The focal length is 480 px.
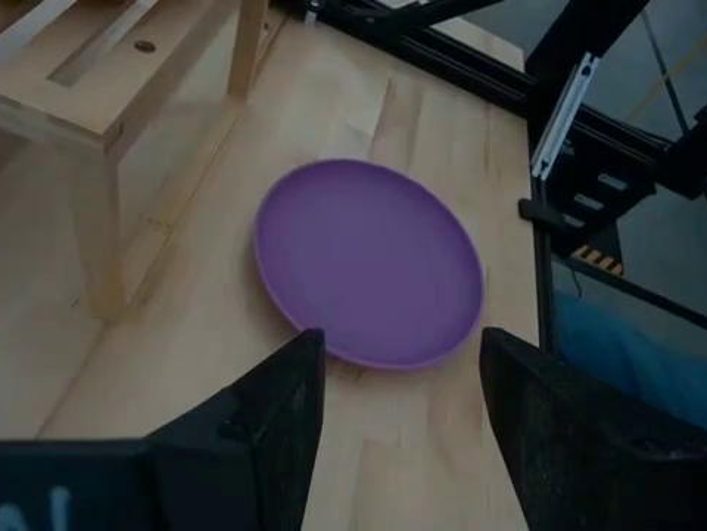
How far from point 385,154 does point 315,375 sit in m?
0.434

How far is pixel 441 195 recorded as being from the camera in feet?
1.629

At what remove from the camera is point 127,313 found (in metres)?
0.321

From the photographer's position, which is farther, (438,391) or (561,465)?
(438,391)

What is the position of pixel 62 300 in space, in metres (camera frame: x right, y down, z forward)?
(-0.189, 0.023, 0.312)

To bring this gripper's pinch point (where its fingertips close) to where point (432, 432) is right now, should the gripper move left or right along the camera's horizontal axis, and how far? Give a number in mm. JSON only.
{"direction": "right", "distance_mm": 46}

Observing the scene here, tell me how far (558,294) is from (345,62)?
0.364 metres

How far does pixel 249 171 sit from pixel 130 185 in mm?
98

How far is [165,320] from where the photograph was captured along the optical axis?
0.327m

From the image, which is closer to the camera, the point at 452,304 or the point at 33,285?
the point at 33,285

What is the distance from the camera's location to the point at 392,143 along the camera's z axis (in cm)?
51.4

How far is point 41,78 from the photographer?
18.7cm

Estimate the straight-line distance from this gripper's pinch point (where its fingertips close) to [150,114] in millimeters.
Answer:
181

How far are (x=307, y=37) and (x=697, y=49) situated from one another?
11.289ft

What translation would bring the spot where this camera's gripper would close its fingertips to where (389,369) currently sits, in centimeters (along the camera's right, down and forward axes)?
(1.3, 5.5, 23.3)

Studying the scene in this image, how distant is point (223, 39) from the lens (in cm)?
51.2

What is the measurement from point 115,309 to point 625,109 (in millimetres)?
2578

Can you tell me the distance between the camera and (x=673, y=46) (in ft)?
9.363

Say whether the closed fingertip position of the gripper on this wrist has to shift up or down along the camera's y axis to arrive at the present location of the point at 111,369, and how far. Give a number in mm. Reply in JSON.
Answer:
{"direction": "down", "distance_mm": 45}

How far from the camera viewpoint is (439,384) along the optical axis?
1.231 ft

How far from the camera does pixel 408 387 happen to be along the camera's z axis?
0.364m

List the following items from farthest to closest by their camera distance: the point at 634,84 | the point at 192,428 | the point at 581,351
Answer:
the point at 634,84
the point at 581,351
the point at 192,428

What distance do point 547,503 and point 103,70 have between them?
0.219 metres

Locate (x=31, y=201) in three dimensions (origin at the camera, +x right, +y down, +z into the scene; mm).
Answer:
(-228, -45, 342)

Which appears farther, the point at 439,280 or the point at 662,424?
the point at 439,280

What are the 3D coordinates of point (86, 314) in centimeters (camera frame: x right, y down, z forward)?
(-17.3, 3.2, 31.2)

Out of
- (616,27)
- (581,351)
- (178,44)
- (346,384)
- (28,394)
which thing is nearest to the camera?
(178,44)
